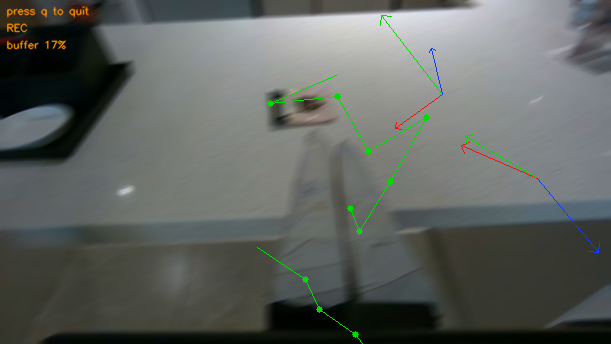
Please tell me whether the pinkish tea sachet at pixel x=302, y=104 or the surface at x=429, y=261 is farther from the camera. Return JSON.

{"estimate": "surface at x=429, y=261"}

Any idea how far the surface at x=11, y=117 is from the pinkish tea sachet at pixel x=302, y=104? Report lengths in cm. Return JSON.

{"estimate_cm": 42.9}

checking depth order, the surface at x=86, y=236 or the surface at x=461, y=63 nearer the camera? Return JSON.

{"estimate": "surface at x=86, y=236"}

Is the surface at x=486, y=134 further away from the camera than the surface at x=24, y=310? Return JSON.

{"estimate": false}

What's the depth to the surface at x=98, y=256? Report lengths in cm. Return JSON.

{"estimate_cm": 128.4}

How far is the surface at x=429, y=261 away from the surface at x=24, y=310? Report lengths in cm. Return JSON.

{"estimate_cm": 150.8}

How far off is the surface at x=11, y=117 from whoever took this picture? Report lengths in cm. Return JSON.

{"estimate_cm": 44.7}

